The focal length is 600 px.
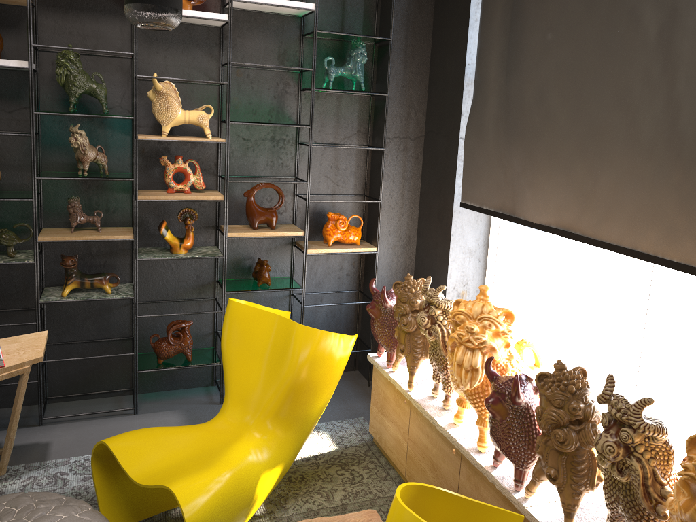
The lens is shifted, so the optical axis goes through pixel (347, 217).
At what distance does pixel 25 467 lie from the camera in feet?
9.68

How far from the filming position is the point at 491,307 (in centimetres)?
227

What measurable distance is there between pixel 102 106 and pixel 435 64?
2.02 m

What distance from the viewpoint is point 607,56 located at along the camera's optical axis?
2.52 meters

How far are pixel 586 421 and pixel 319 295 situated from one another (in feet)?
8.06

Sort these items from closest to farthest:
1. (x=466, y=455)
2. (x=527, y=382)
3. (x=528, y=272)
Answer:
(x=527, y=382)
(x=466, y=455)
(x=528, y=272)

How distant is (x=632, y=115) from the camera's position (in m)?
2.40

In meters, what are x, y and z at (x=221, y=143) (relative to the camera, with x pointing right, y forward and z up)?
(-0.78, 3.70, 0.45)

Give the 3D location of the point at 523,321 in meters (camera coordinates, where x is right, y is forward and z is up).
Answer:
(1.33, 4.57, -0.79)

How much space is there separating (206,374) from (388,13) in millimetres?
2603

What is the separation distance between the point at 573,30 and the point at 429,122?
1.35 metres

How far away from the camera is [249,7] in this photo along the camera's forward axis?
3542mm

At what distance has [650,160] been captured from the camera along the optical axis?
231 centimetres

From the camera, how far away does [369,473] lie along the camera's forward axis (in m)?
3.06

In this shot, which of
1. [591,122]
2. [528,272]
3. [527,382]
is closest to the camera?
[527,382]

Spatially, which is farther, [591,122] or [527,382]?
[591,122]

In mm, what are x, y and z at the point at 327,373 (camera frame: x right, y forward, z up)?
(-89, 2670, -693)

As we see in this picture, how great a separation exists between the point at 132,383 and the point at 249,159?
159cm

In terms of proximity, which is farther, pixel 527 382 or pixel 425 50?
pixel 425 50

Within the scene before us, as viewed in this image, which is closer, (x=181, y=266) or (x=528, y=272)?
(x=181, y=266)

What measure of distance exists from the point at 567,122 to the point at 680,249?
787 mm

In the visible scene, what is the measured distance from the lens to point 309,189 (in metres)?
3.68

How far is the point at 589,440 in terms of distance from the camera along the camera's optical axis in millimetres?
1823
